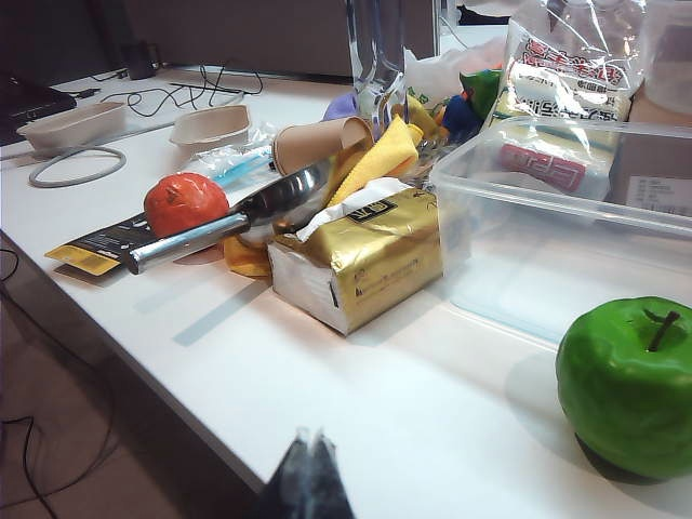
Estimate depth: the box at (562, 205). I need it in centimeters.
26.5
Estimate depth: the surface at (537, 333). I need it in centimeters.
32.6
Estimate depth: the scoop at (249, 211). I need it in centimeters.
40.9
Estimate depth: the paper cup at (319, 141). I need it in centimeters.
52.6
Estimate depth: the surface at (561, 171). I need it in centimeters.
40.3
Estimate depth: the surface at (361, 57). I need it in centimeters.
56.1
